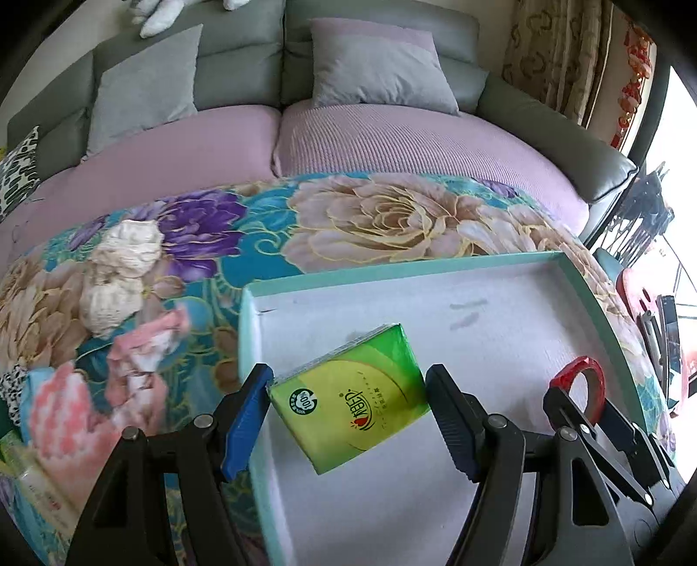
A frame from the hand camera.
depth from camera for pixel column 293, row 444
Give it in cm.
Roughly 13.2 cm
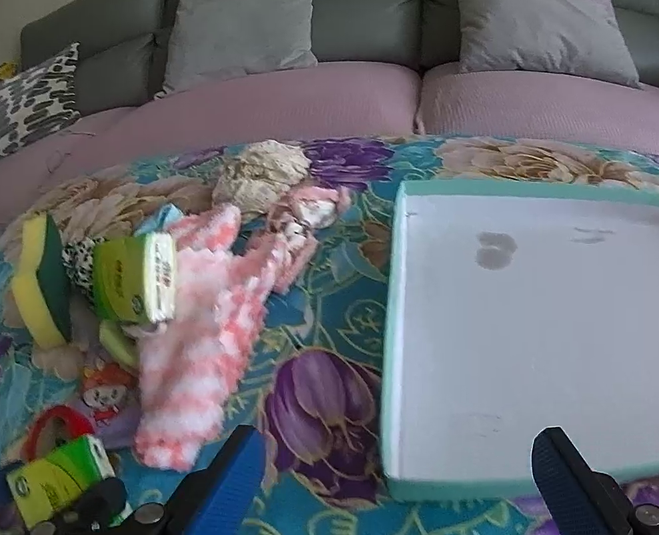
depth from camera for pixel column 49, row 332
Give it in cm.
Roughly 26.4 cm
